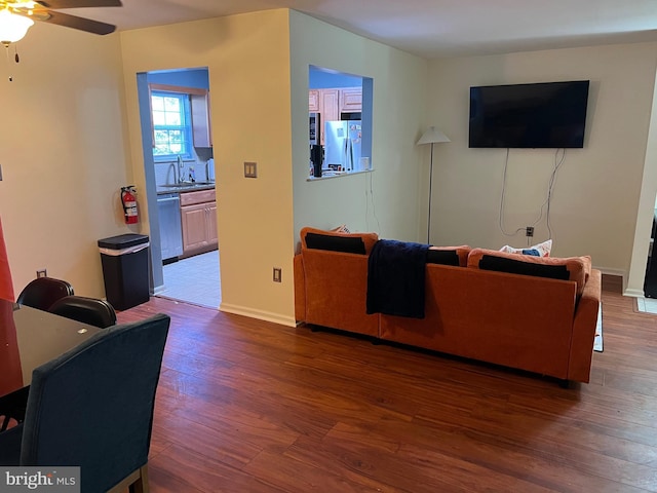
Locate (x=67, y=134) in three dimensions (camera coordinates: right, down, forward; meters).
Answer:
(-2.13, -0.92, 3.96)

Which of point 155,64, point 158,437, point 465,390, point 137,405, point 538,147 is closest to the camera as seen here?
point 137,405

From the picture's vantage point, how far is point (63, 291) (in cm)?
238

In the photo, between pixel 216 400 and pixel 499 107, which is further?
pixel 499 107

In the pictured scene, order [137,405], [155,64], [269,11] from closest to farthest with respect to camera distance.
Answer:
[137,405] → [269,11] → [155,64]

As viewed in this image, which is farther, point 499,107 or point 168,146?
point 168,146

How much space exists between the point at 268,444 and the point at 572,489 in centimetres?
141

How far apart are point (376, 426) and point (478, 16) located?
3.05 metres

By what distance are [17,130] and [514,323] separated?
3796 mm

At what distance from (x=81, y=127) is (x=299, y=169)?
191 cm

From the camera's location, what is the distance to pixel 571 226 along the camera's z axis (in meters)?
5.44

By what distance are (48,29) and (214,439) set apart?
3.33 metres

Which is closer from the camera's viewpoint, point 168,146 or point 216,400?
point 216,400

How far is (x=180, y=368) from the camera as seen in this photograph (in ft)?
10.7

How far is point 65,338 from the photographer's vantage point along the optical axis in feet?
5.79

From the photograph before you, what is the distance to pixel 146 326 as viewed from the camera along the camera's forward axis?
1.44 metres

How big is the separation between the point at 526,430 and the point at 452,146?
4.06 metres

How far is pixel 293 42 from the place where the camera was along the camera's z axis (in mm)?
3529

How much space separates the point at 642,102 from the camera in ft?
16.1

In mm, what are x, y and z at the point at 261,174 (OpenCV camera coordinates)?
(-532, -573, 3846)

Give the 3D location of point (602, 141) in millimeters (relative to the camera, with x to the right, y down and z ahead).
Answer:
(2885, -1110, 5121)

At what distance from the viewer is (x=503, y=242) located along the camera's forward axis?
230 inches

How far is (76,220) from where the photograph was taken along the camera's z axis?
4.12 m
